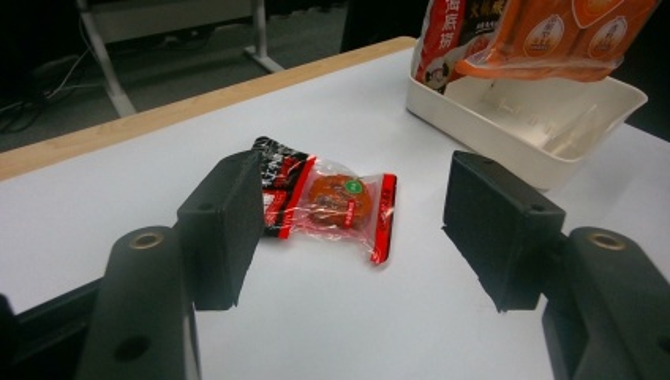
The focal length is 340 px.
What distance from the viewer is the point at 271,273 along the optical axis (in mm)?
281

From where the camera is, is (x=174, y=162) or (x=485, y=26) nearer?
(x=174, y=162)

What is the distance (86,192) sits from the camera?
12.73 inches

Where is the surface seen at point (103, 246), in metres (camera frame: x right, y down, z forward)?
(-0.192, 0.048, 0.284)

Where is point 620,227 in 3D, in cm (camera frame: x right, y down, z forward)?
(30.0, 4.0, 35.5)

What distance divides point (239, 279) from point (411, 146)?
36.3 cm

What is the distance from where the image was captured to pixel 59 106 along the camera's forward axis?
1.49 m

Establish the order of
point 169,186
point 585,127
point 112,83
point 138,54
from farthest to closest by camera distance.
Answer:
1. point 138,54
2. point 112,83
3. point 585,127
4. point 169,186

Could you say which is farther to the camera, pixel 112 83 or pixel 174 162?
pixel 112 83

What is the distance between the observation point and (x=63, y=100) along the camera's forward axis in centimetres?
153.0

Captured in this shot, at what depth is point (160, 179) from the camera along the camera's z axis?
343 millimetres

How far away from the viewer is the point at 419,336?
0.837ft

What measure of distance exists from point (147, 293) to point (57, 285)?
271 mm

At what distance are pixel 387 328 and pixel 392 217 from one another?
4.06 inches

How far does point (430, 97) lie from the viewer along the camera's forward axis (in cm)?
42.3

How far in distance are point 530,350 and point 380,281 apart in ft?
0.40

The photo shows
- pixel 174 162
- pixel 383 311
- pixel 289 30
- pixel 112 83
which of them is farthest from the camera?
pixel 289 30

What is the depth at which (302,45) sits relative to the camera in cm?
209.9

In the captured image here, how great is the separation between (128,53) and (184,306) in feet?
7.33

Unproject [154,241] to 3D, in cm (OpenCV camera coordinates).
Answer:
(-3.8, 1.1, 7.3)

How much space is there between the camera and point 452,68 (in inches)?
16.84

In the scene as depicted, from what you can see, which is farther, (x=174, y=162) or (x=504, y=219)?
(x=174, y=162)

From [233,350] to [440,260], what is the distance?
0.19m
